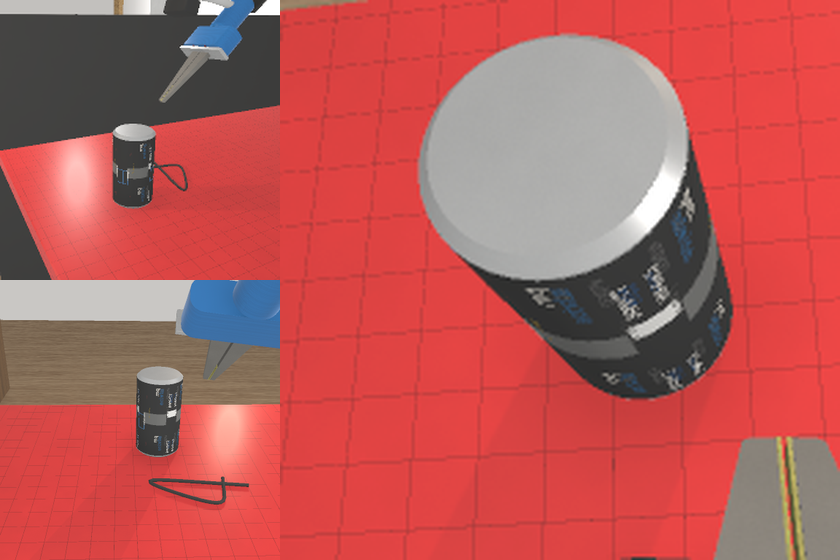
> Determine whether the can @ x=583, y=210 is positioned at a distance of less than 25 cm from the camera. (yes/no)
Yes.
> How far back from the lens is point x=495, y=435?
Approximately 30.5 cm.
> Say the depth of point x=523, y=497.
Approximately 29.3 cm.
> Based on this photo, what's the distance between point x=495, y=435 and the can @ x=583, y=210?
Approximately 14.1 cm.
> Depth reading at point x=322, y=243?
Approximately 36.0 cm.
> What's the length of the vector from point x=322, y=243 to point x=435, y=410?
Approximately 9.0 cm.
